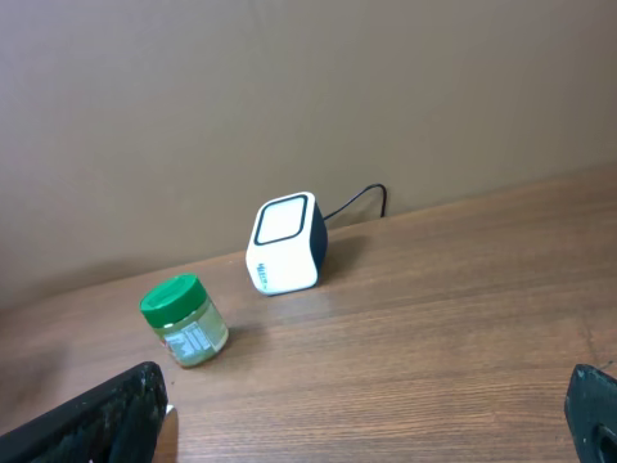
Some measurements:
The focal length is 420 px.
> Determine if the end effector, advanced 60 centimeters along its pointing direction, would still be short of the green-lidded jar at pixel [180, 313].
No
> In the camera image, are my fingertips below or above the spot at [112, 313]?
Below
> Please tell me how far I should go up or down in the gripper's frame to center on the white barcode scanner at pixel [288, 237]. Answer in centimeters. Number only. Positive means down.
15
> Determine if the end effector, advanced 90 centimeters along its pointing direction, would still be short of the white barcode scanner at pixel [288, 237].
No
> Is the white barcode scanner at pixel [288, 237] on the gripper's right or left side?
left
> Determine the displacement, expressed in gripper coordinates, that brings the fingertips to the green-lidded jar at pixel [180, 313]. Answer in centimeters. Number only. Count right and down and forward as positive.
(-19, 18, 28)
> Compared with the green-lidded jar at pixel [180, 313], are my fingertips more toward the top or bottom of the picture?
Bottom
